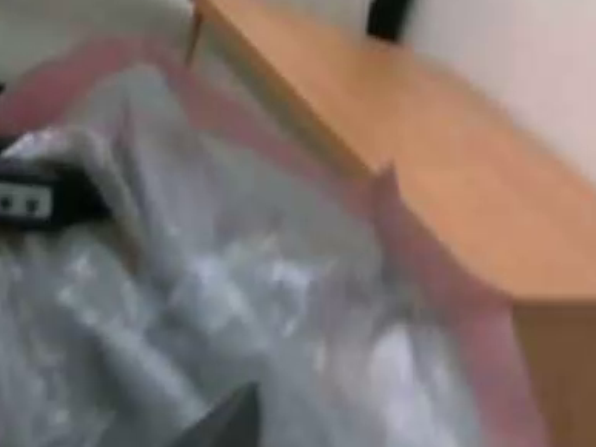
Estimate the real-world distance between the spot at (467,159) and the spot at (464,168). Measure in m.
0.029 m.
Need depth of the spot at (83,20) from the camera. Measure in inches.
27.9 in.
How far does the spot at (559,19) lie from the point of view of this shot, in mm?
763 mm.
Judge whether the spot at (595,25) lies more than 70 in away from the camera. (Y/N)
N.
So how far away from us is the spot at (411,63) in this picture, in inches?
31.1 in.
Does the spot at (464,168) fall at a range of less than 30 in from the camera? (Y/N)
Y.
